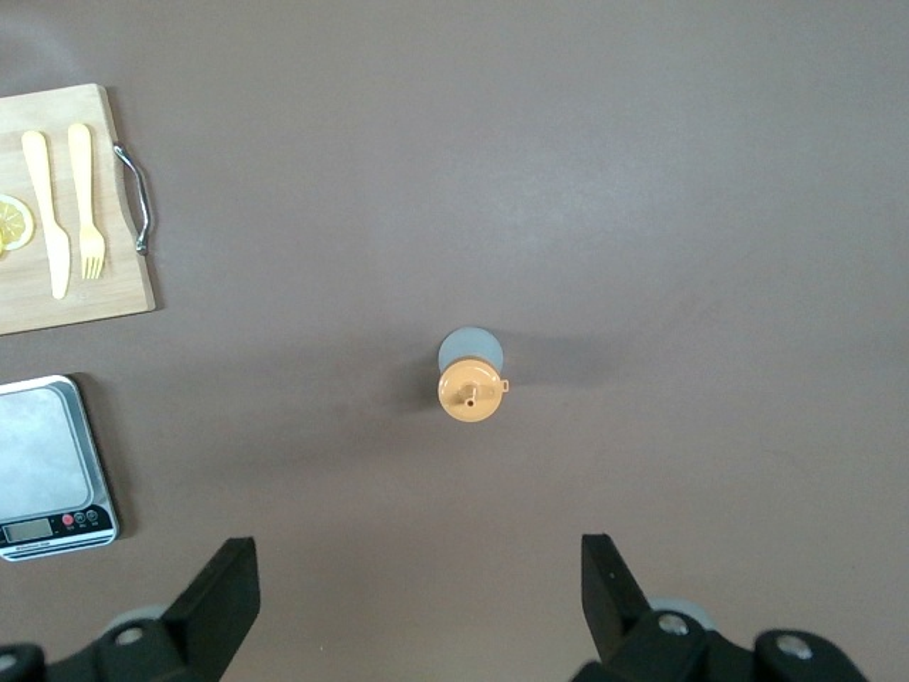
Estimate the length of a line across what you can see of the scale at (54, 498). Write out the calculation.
Physical span ≈ 20.3 cm
Opposite edges: (31, 381), (61, 552)
Apparent span = √((61 - 31)² + (552 - 381)²) = 174 px
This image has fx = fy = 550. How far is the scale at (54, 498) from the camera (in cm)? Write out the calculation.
Depth = focal length · physical span / apparent span = 550 · 20.3 / 174 = 64.2 cm
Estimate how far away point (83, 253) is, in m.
0.58
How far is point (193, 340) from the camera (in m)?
0.61
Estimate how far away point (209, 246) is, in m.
0.60
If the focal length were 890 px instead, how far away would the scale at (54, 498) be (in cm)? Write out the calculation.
Depth = focal length · physical span / apparent span = 890 · 20.3 / 174 = 103.8 cm
